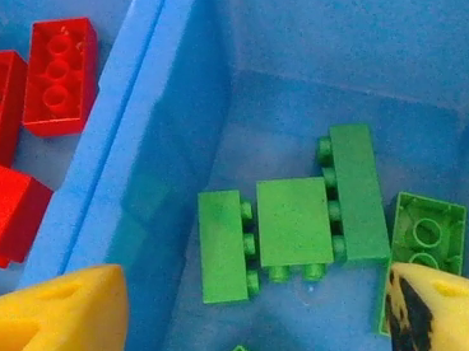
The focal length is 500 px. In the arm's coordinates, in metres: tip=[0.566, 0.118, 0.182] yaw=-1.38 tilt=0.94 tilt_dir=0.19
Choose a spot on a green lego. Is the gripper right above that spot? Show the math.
Green lego: pixel (226, 246)
Going straight down, the gripper lands at: (258, 334)
Gap right in the picture: about -0.014 m
Gap up in the picture: about 0.034 m
Picture right, in the arm's axes = (cos(yaw), sin(yaw)) = (cos(-1.38), sin(-1.38)) = (0.190, -0.982)
Picture up, in the arm's axes = (-sin(yaw), cos(yaw)) = (0.982, 0.190)
Move = gap right * picture right + gap up * picture up = -0.014 * (0.190, -0.982) + 0.034 * (0.982, 0.190) = (0.031, 0.020) m
New position = tip + move = (0.566, 0.118) + (0.031, 0.020) = (0.597, 0.138) m
Length of the move = sqrt(0.031^2 + 0.020^2) = 0.037 m
Lined up (within 0.02 m)? 0.037 >= 0.02, so no
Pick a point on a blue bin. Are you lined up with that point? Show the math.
Blue bin: pixel (300, 27)
Going straight down, the gripper lands at: (258, 334)
Gap right in the picture: about 0.022 m
Gap up in the picture: about 0.134 m
Picture right, in the arm's axes = (cos(yaw), sin(yaw)) = (cos(-1.38), sin(-1.38)) = (0.190, -0.982)
Picture up, in the arm's axes = (-sin(yaw), cos(yaw)) = (0.982, 0.190)
Move = gap right * picture right + gap up * picture up = 0.022 * (0.190, -0.982) + 0.134 * (0.982, 0.190) = (0.136, 0.004) m
New position = tip + move = (0.566, 0.118) + (0.136, 0.004) = (0.702, 0.122) m
Length of the move = sqrt(0.136^2 + 0.004^2) = 0.136 m
Lined up (within 0.02 m)? 0.136 >= 0.02, so no
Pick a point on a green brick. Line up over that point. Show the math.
Green brick: pixel (346, 154)
Going straight down, the gripper lands at: (258, 334)
Gap right in the picture: about 0.042 m
Gap up in the picture: about 0.076 m
Picture right, in the arm's axes = (cos(yaw), sin(yaw)) = (cos(-1.38), sin(-1.38)) = (0.190, -0.982)
Picture up, in the arm's axes = (-sin(yaw), cos(yaw)) = (0.982, 0.190)
Move = gap right * picture right + gap up * picture up = 0.042 * (0.190, -0.982) + 0.076 * (0.982, 0.190) = (0.083, -0.027) m
New position = tip + move = (0.566, 0.118) + (0.083, -0.027) = (0.649, 0.091) m
Length of the move = sqrt(0.083^2 + (-0.027)^2) = 0.087 m
Already lined up (within 0.02 m)? 0.087 >= 0.02, so no
